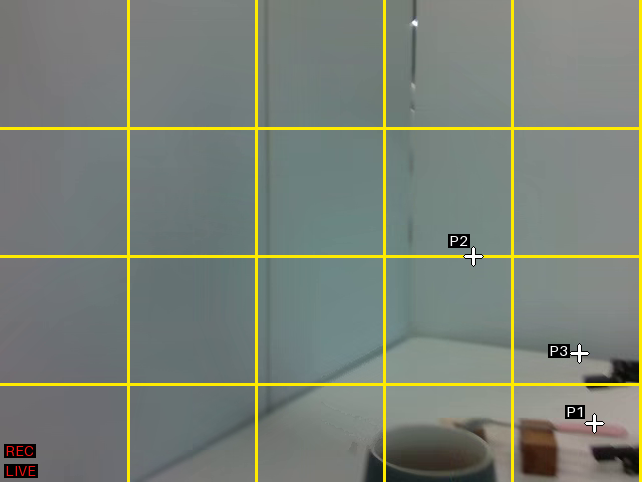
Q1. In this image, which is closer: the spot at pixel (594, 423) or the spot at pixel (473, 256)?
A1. the spot at pixel (594, 423)

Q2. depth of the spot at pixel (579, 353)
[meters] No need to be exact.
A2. approx. 0.96 metres

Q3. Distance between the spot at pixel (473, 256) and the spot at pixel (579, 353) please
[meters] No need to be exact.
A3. approx. 0.22 metres

